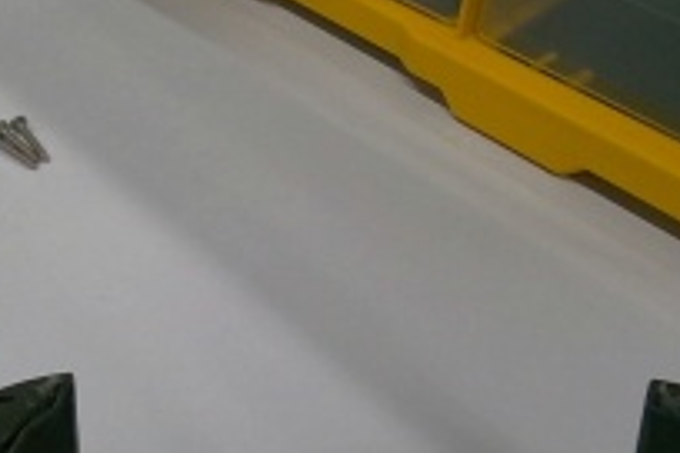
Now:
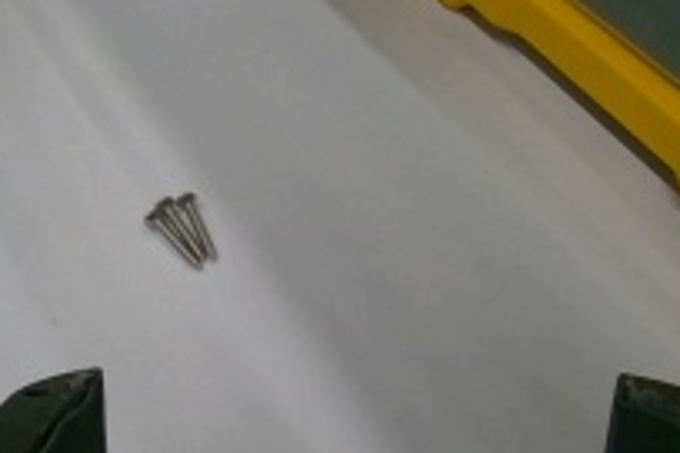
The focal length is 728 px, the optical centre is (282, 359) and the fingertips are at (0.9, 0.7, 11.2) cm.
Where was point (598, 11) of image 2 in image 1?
out of view
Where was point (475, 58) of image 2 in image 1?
[245, 13]
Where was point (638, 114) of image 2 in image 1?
[363, 20]
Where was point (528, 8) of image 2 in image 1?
out of view
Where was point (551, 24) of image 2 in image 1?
out of view
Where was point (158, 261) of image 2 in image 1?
out of view
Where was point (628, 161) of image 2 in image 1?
[367, 62]
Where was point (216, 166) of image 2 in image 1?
[41, 99]
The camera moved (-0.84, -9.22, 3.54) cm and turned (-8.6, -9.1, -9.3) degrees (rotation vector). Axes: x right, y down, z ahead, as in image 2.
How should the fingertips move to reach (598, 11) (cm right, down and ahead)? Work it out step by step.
Match in image 1: out of view, so can't triangulate
Depth ~ 23.4 cm
Right of the camera ~ 10.3 cm
Down from the camera ~ -11.3 cm
Offset = (right, down, depth) - fingertips = (10.3, -11.3, 23.4) - (0.9, 0.7, 11.2) = (9.4, -12.0, 12.2) cm
Between the fingers? no
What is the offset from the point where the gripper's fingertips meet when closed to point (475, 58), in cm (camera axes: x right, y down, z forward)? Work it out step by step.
Match in image 1: (245, 13)
Lens distortion: small
With the camera's turn undone = (245, 13) rotated by (8.6, 9.1, 9.3) degrees = (435, -129)
Disparity in y = -129 - 58 = -187 px
Pixels from centre = -129 - 359 = -488 px
Depth = (focal length * move down - pixels from centre * move ahead) / disparity = (728 * (-9.22) - (-488) * 3.54) / (-187) = (-6712.16 - (-1727.52)) / (-187) = -4984.64 / (-187) = 26.7 cm
Right of the camera = (x - centre x) * depth / focal length = (475 - 282) * 26.7 / 728 = 7.1 cm
Down from the camera = (y - centre y) * depth / focal length = (58 - 359) * 26.7 / 728 = -11.0 cm
Offset = (right, down, depth) - fingertips = (7.1, -11.0, 26.7) - (0.9, 0.7, 11.2) = (6.2, -11.7, 15.5) cm
Between the fingers? no
